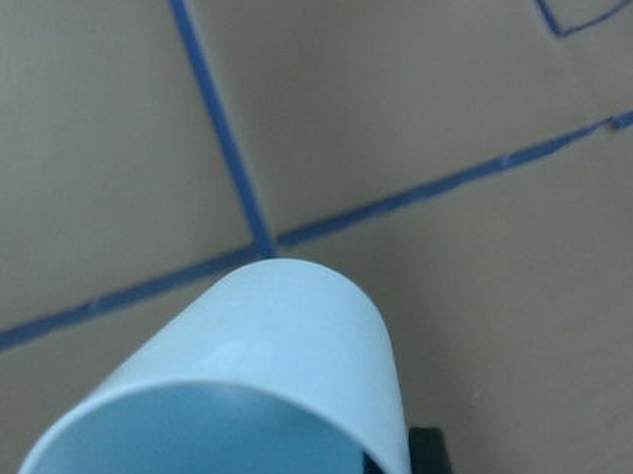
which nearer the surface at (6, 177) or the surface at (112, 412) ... The surface at (112, 412)
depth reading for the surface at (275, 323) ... 0.143 meters
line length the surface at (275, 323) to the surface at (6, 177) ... 0.324 meters
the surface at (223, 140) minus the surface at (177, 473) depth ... 0.270 meters
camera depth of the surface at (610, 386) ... 0.418 meters
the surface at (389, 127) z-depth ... 0.455 meters
